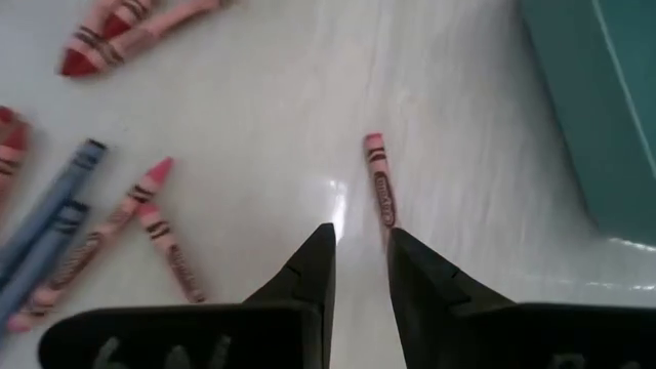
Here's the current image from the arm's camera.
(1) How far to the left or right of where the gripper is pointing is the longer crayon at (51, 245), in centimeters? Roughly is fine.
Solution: left: 13 centimeters
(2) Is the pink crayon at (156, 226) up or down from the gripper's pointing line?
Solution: down
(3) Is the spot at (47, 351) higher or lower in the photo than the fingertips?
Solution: lower
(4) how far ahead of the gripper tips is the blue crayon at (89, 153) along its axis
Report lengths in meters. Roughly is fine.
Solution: approximately 0.06 meters
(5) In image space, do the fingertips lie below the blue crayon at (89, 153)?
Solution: yep
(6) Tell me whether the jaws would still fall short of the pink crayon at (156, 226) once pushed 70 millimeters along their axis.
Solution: nope
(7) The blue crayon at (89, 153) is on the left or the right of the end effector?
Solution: left
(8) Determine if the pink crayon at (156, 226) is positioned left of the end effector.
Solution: yep
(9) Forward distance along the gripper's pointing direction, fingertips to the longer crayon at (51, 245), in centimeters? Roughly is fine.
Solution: approximately 3 centimeters
